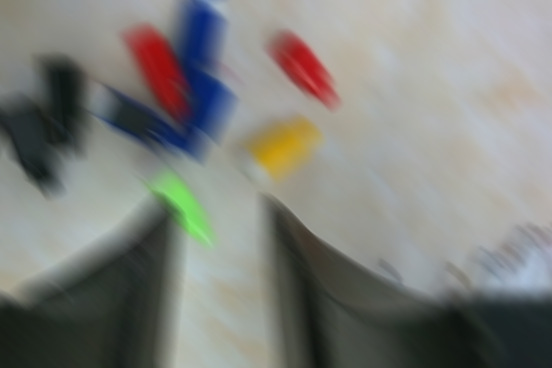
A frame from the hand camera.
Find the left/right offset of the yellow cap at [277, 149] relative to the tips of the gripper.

1.0 inches to the right

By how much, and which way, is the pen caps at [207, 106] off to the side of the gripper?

0.2 inches to the left

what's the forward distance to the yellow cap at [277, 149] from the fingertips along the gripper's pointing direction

1.9 inches

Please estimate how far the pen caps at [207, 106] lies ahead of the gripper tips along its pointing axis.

2.0 inches

